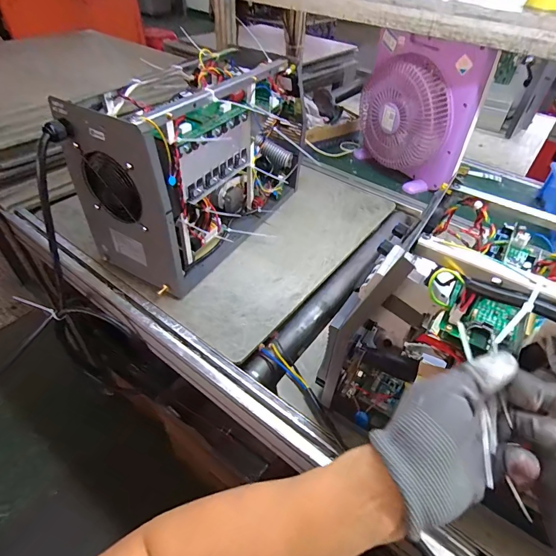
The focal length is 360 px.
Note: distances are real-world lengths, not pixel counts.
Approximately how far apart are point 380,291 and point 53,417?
4.184ft

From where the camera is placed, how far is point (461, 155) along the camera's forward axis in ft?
2.848

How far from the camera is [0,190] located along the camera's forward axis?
0.806 meters

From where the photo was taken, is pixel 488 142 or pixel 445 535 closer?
pixel 445 535

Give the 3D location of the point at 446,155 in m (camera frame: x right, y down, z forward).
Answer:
(0.408, -0.295, 0.873)

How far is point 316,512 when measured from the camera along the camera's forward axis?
0.780 ft

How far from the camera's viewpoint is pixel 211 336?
1.916 ft

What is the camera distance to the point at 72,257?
0.718m

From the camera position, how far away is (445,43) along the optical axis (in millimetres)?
769

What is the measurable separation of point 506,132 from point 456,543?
1.292 m

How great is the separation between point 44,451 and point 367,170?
4.444 ft

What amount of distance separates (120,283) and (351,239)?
0.477 metres

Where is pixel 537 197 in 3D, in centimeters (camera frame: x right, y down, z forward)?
(70.2, -21.8, 97.9)

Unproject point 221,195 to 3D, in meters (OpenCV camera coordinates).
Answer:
(-0.120, -0.175, 0.760)

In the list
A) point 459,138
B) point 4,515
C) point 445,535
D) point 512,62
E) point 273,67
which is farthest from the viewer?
point 512,62

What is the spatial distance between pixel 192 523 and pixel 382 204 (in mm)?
804

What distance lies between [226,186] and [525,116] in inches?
44.02

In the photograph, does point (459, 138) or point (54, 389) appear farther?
point (54, 389)

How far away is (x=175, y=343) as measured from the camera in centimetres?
58.6

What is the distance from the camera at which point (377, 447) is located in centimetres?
23.5

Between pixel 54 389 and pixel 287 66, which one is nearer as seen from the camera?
pixel 287 66

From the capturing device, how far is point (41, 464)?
1.175m

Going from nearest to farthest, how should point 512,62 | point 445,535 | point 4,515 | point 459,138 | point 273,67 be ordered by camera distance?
point 445,535 → point 273,67 → point 459,138 → point 4,515 → point 512,62
